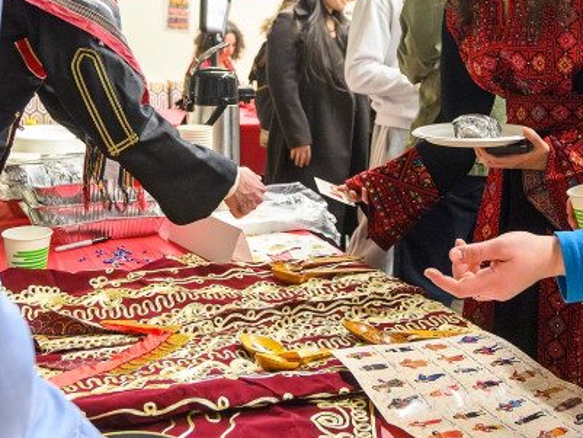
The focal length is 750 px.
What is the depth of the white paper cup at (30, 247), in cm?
163.8
